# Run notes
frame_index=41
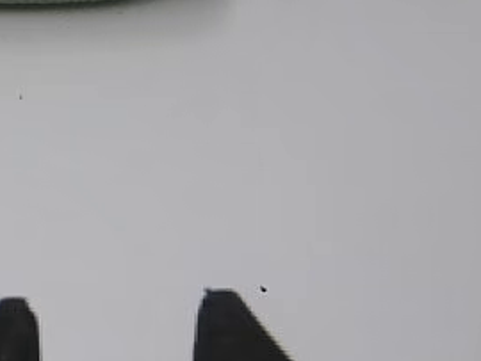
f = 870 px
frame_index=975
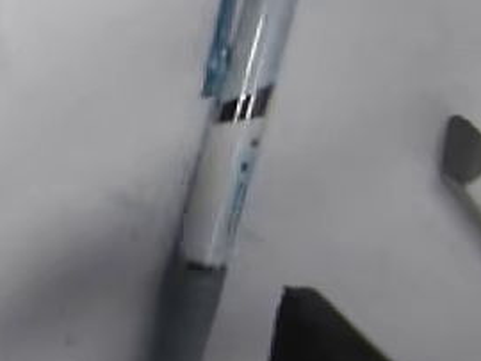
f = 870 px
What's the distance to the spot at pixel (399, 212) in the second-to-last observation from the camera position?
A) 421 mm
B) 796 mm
A
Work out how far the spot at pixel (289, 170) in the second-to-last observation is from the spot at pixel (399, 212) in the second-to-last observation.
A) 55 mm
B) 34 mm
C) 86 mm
A
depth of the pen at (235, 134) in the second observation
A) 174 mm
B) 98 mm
A
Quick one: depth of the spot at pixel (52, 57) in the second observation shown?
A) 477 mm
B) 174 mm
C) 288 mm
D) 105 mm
B
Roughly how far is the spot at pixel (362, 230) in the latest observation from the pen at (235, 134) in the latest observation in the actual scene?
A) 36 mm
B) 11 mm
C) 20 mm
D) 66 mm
A
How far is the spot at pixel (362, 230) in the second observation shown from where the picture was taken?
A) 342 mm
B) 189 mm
B
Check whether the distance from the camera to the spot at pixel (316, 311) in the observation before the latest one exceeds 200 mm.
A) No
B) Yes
B
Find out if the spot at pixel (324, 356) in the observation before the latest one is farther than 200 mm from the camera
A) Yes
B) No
A
